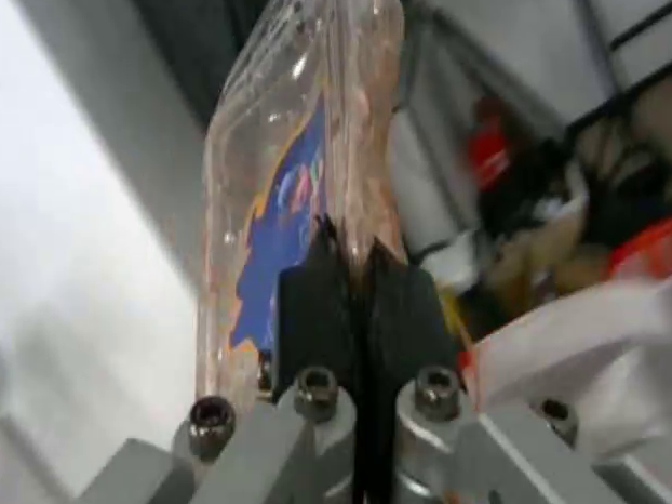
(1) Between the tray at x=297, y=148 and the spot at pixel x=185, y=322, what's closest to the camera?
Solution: The tray at x=297, y=148.
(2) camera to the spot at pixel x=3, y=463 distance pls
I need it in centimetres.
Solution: Approximately 105.6 centimetres.
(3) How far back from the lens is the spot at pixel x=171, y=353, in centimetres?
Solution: Approximately 88.6 centimetres.
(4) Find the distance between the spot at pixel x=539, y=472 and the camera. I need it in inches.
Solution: Approximately 2.9 inches.
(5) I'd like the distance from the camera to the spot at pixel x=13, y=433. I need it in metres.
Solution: Approximately 1.037 metres.
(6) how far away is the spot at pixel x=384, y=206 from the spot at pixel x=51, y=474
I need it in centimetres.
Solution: Approximately 118.7 centimetres.
